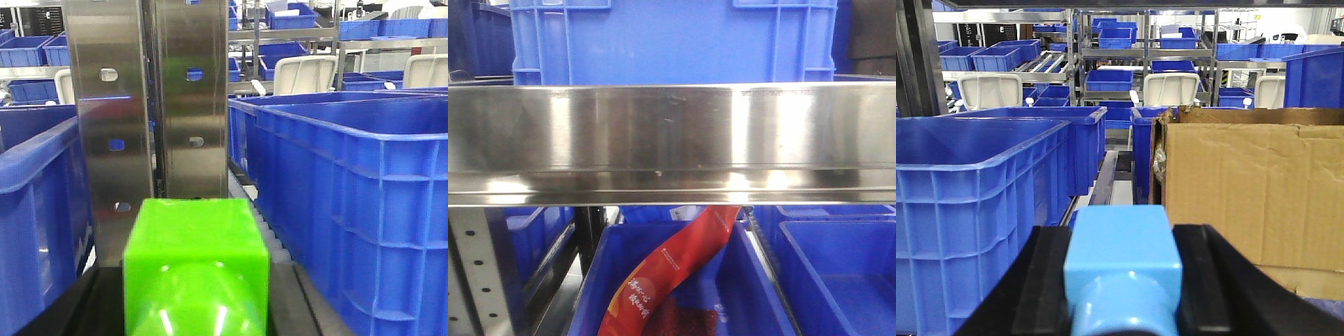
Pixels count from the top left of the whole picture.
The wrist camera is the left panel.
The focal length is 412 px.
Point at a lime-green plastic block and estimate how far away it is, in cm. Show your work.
Pixel: (196, 277)
Edge pixels: (124, 296), (268, 296)
Span in the image = 268 − 124 = 144 px
Physical span ≈ 3.0 cm
Depth = focal length × physical span ÷ span in the image = 412 × 3.0 ÷ 144 = 8.6 cm
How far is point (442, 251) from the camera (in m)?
0.284
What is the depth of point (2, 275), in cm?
23.1
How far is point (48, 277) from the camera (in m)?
0.287
